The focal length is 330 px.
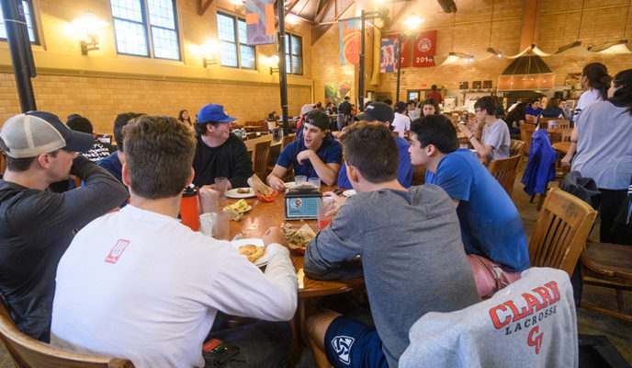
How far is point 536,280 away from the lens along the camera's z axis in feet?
2.78

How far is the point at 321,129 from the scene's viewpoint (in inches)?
119

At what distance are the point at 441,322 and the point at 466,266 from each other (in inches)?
19.3

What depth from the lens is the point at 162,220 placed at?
3.13ft

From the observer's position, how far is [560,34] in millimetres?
13391

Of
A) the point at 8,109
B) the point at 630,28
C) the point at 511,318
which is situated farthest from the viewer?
the point at 630,28

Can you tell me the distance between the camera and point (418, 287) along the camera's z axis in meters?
1.10

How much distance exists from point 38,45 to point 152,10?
2940mm

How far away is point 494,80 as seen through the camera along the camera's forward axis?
14.5m

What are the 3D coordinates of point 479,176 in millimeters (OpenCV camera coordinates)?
(860, -41, 1753)

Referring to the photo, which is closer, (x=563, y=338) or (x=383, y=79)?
(x=563, y=338)

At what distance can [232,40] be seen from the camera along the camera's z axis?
36.2ft

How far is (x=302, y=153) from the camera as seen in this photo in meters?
2.90

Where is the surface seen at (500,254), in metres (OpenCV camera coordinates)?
(0.98, 0.37, 1.76)

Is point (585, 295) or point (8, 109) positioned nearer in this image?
point (585, 295)

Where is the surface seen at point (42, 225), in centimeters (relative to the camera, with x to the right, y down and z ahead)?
(-103, 16, 126)

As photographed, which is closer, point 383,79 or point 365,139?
point 365,139

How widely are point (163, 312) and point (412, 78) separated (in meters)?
16.9

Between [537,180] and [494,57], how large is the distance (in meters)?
12.6

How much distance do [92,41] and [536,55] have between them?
15.6 m

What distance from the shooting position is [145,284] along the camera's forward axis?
2.79ft

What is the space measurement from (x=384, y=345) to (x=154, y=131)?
106 centimetres

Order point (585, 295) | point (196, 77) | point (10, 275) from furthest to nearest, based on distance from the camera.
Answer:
1. point (196, 77)
2. point (585, 295)
3. point (10, 275)
